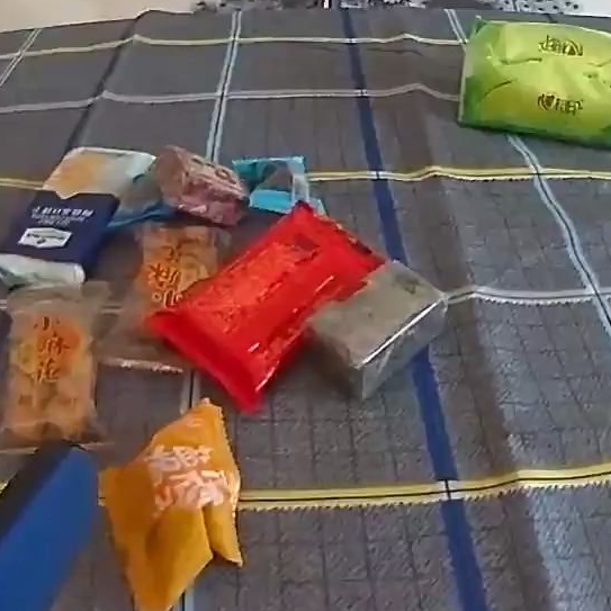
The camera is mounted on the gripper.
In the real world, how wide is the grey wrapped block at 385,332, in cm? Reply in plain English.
The width of the grey wrapped block at 385,332 is 4.1 centimeters.

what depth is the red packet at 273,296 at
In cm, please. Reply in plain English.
The red packet at 273,296 lies at roughly 32.7 centimeters from the camera.

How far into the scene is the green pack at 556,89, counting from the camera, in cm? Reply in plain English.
From the viewpoint of this photo, the green pack at 556,89 is 48.6 centimeters away.

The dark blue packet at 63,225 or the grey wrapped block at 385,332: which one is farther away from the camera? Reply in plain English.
As for the dark blue packet at 63,225 and the grey wrapped block at 385,332, the farther away is the dark blue packet.

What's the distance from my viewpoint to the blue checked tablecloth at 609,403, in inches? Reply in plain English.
In this image, the depth of the blue checked tablecloth at 609,403 is roughly 12.6 inches.

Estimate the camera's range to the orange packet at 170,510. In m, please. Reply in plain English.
The orange packet at 170,510 lies at roughly 0.219 meters from the camera.

